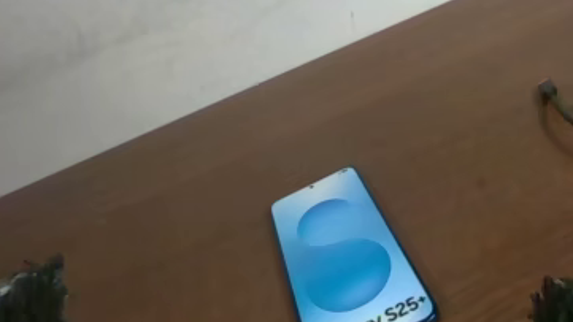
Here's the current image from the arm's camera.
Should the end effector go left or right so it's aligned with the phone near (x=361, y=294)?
Right
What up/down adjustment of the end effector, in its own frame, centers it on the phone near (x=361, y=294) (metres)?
Down 0.153 metres
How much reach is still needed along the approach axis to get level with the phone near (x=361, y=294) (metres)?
About 0.155 metres
